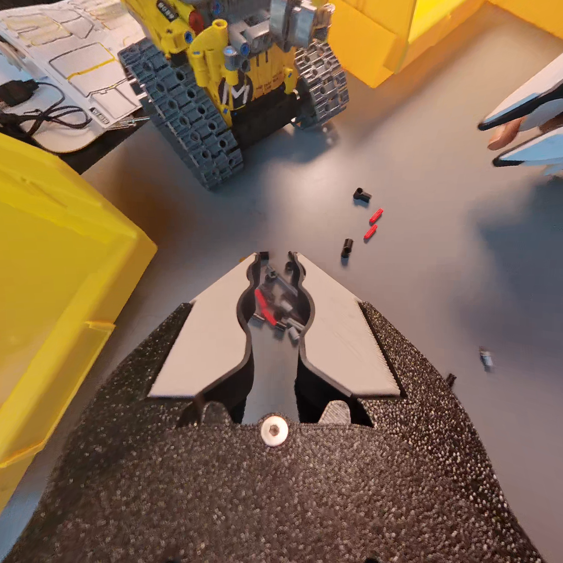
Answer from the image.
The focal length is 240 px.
Order the spot at pixel column 303, row 301 and the spot at pixel column 453, row 350 by distance to the camera: which is closest? Answer: Depth-wise, of the spot at pixel column 303, row 301 and the spot at pixel column 453, row 350, the nearer is the spot at pixel column 303, row 301.
Compute the norm of the vector from the spot at pixel column 453, row 350 to the spot at pixel column 303, row 301. Answer: Measured in 3D, the distance from the spot at pixel column 453, row 350 to the spot at pixel column 303, row 301 is 0.157 m.
How long would a straight line from the spot at pixel column 36, row 504 to the spot at pixel column 307, row 255 be? Answer: The straight-line distance between the spot at pixel column 36, row 504 and the spot at pixel column 307, row 255 is 0.256 m.
please estimate depth for the spot at pixel column 59, row 293 Answer: The spot at pixel column 59, row 293 is at a depth of 0.192 m.
If you stretched a string from the spot at pixel column 410, row 300 straight to the spot at pixel column 59, row 293, how long would it be? Answer: The segment joining the spot at pixel column 410, row 300 and the spot at pixel column 59, row 293 has a length of 0.289 m.
what is distance of the spot at pixel column 307, row 255 to the camera Answer: From the viewpoint of this photo, the spot at pixel column 307, row 255 is 0.207 m away.
